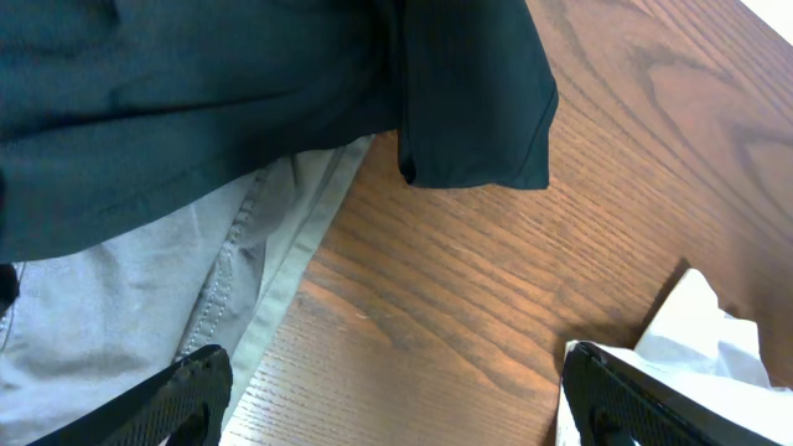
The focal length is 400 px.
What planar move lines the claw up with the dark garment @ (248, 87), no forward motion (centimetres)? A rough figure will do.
Left by 6 cm; up by 5 cm
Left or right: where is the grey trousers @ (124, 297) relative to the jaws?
Left
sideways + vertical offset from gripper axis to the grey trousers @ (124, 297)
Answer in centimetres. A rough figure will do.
Left by 12 cm; down by 3 cm
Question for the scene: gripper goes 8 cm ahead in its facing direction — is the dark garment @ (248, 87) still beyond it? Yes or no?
Yes
